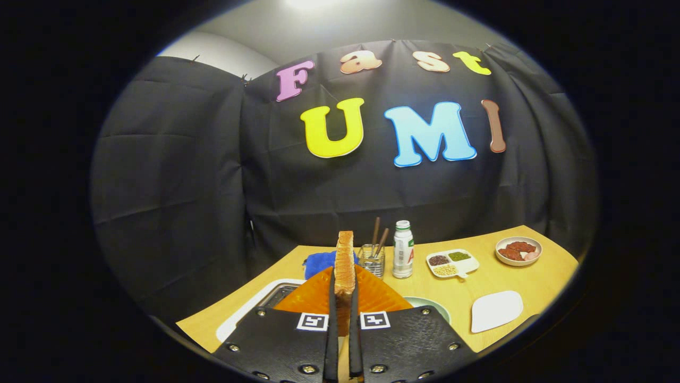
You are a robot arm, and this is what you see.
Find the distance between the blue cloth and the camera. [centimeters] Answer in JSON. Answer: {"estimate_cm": 51.2}
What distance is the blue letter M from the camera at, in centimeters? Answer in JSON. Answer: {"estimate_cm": 63.5}
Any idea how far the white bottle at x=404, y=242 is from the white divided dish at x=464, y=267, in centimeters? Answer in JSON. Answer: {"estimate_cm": 24.0}
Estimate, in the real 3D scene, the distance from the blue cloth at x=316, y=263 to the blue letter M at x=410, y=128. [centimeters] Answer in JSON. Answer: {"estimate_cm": 68.4}
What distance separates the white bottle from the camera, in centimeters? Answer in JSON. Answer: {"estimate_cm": 44.2}
